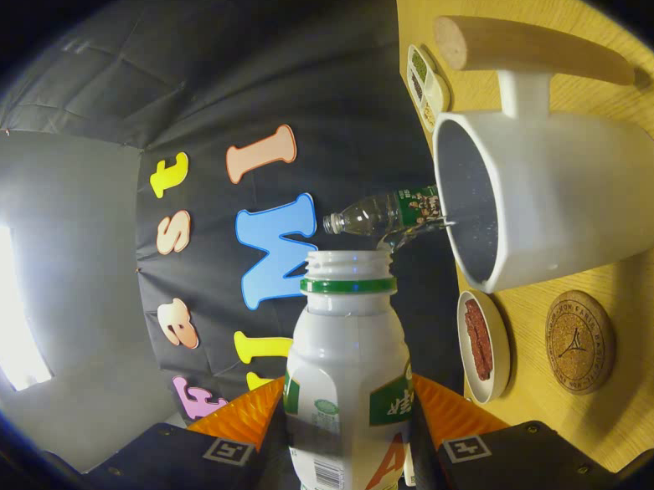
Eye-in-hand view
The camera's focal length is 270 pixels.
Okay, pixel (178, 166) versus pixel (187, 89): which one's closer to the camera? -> Pixel (187, 89)
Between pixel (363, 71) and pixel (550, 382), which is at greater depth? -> Pixel (363, 71)
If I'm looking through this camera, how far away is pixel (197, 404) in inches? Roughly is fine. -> 36 inches
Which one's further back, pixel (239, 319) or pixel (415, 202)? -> Pixel (239, 319)
